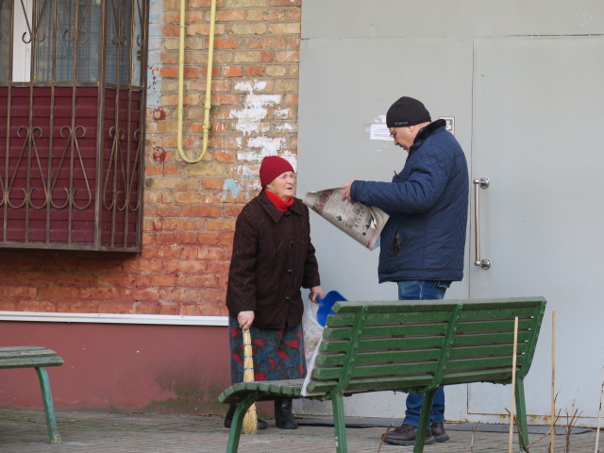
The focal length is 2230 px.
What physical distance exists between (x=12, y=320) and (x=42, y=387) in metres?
3.46

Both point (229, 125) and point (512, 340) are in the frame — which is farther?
point (229, 125)

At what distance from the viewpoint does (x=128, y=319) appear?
15224 millimetres

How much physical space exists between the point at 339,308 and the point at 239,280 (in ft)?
18.2

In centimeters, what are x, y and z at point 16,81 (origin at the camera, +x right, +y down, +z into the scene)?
(-198, -100, 1544)

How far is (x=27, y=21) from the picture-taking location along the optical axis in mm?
15540

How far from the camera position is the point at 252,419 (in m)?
13.3

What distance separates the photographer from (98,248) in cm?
1486

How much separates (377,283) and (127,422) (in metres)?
1.86

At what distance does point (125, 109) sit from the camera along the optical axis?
49.9ft

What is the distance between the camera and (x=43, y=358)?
1203 cm

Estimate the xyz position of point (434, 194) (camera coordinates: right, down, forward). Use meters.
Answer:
(0.71, -0.17, 11.85)

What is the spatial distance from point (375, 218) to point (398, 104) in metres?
0.65

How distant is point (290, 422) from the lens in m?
13.8

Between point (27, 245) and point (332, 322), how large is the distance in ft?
24.7

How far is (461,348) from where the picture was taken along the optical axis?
892 cm

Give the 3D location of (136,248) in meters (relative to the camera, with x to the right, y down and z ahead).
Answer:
(-1.13, 0.15, 15.21)

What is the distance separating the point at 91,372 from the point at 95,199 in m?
1.26

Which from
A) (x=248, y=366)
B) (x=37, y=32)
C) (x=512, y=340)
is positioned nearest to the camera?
(x=512, y=340)

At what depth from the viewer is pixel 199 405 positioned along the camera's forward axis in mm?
15027

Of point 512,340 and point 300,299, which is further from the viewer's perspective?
point 300,299

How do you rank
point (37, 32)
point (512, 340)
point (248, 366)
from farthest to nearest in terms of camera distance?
1. point (37, 32)
2. point (248, 366)
3. point (512, 340)

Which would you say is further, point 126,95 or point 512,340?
point 126,95
